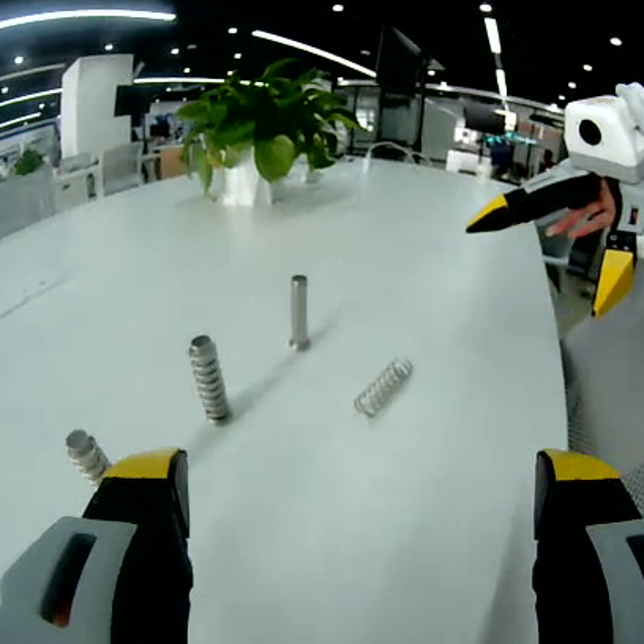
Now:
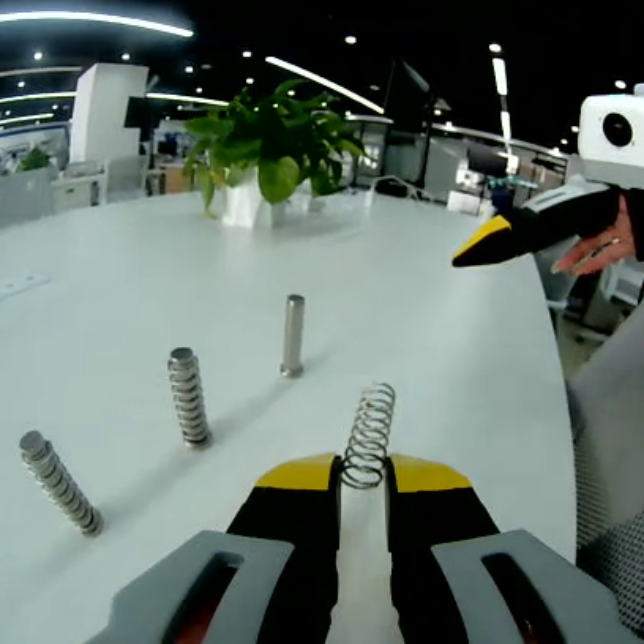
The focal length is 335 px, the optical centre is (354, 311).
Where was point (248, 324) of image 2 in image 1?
[257, 303]
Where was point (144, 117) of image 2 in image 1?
[134, 104]
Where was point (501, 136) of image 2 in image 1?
[497, 93]
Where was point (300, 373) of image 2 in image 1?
[308, 346]
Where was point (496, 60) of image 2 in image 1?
[488, 20]
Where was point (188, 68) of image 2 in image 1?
[174, 50]
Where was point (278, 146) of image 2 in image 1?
[272, 125]
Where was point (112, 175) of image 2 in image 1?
[107, 166]
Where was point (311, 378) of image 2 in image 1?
[319, 349]
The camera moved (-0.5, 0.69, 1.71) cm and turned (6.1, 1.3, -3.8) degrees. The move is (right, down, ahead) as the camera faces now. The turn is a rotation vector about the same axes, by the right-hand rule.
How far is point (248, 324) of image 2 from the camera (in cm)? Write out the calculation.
Same point in image 1: (257, 303)
Lens distortion: small
With the camera's turn undone = (257, 303) rotated by (-6.1, -1.3, 3.8) degrees = (248, 332)
Shift in y = 332 - 324 = 8 px, too small to triangulate
Estimated depth ~ 28.8 cm
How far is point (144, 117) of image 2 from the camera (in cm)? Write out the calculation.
Same point in image 1: (134, 104)
Lens distortion: too large to triangulate
Estimated depth ~ 263.6 cm
